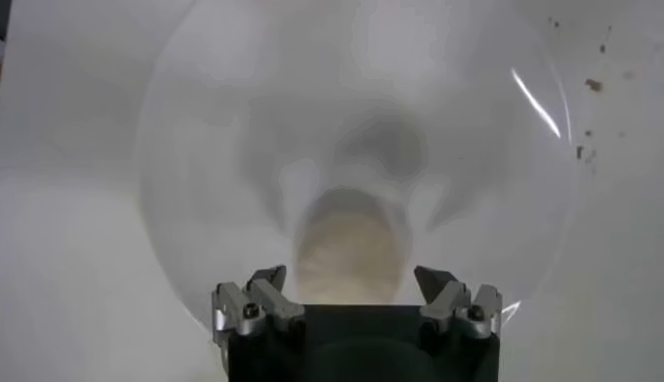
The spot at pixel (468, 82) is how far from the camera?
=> Around 26.1 cm
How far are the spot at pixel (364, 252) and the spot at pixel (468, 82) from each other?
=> Around 15.1 cm
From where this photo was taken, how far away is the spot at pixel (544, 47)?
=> Around 27.4 cm
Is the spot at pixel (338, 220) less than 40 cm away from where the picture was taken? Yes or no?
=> Yes
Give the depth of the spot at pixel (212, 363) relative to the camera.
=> Around 26.7 cm
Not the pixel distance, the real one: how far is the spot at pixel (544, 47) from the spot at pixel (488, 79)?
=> Around 6.0 cm
